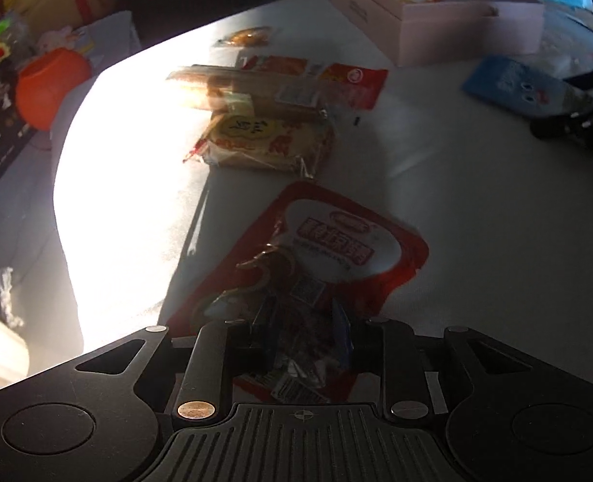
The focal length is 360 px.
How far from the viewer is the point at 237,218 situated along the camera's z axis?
0.745 ft

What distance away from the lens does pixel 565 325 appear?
0.521ft

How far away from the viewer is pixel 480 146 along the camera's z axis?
0.782 ft

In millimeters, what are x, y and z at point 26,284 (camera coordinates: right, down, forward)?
(-342, 61, 363)

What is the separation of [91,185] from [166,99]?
0.372 ft

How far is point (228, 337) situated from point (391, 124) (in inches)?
8.78

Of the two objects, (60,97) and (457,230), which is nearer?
(457,230)

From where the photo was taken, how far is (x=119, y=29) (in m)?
0.776

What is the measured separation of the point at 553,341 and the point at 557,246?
0.064 metres

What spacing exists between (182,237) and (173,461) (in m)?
0.187

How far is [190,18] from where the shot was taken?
1.695 metres

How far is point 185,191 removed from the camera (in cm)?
24.5

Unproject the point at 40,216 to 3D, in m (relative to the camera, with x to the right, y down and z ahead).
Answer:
(-0.366, -0.029, 0.421)

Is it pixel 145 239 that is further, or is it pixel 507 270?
pixel 145 239

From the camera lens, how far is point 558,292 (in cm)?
17.0

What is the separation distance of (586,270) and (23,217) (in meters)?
0.642

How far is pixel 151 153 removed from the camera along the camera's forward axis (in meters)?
0.274

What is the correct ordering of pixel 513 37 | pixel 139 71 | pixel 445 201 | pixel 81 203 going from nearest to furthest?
pixel 445 201 < pixel 81 203 < pixel 513 37 < pixel 139 71

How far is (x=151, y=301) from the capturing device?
0.659 ft

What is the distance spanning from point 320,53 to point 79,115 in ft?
0.888

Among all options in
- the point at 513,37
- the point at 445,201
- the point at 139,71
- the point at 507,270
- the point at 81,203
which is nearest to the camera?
the point at 507,270

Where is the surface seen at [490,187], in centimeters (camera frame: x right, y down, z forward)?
(13.0, -3.4, 21.6)

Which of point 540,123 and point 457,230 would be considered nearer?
point 457,230
